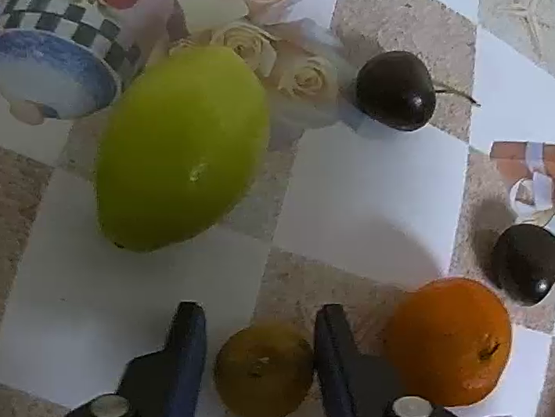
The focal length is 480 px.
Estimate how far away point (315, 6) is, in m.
0.16
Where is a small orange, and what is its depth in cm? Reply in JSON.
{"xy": [448, 336], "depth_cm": 12.0}
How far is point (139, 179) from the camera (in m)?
0.10
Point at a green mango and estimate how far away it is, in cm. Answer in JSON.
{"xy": [183, 142], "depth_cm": 10.4}
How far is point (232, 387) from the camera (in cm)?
11.4
